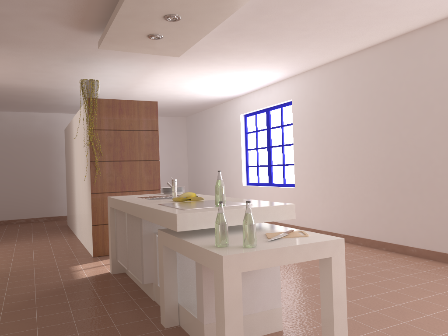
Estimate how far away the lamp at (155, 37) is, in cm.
377.7
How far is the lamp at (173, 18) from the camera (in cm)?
333.0
